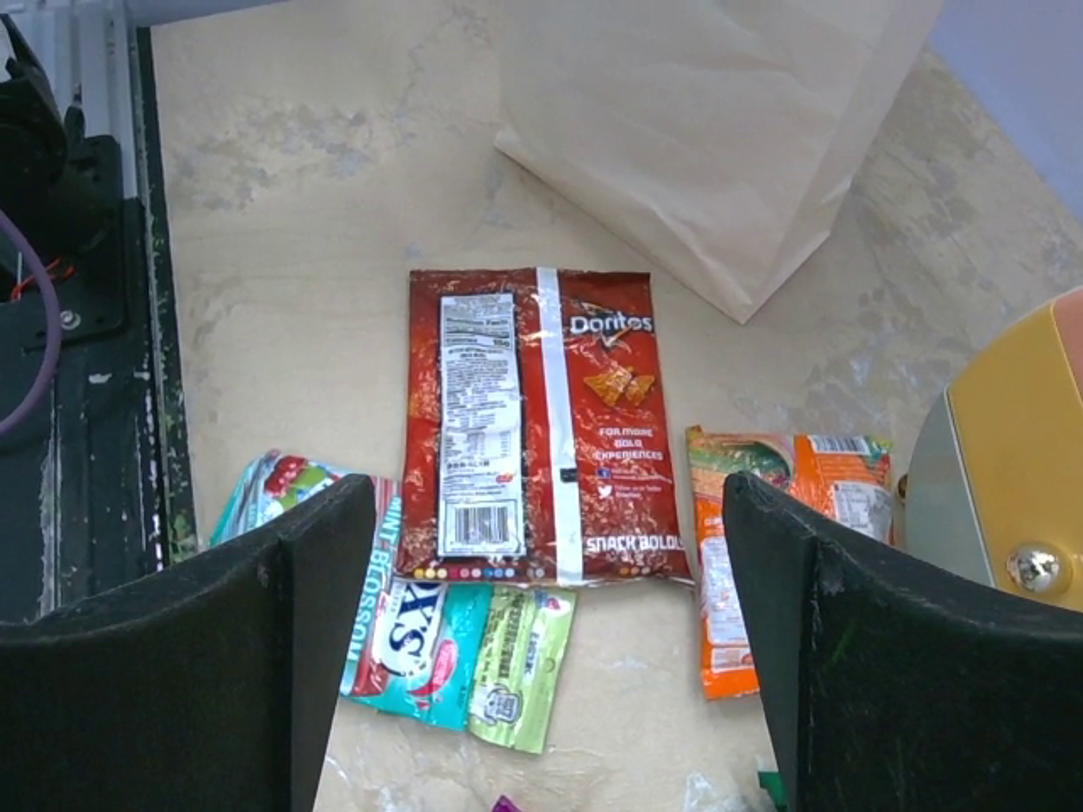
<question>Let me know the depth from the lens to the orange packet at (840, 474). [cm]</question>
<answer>40.2 centimetres</answer>
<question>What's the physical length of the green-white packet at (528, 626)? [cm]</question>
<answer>8.6 centimetres</answer>
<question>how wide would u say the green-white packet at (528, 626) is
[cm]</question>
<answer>4.5 centimetres</answer>
